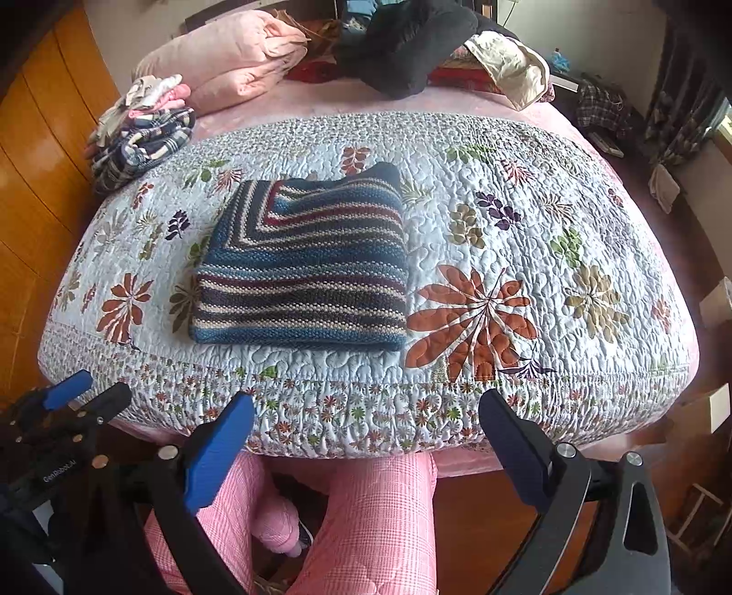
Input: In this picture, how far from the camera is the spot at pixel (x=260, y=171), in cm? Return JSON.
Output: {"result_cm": 49.6}
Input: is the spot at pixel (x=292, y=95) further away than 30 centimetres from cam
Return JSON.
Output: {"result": true}
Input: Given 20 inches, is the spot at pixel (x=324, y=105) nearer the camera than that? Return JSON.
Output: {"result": false}
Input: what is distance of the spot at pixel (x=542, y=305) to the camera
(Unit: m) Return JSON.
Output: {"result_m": 0.316}
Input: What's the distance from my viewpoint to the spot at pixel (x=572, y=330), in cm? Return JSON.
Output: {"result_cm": 29.1}
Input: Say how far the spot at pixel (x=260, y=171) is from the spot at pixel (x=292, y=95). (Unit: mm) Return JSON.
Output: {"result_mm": 476}
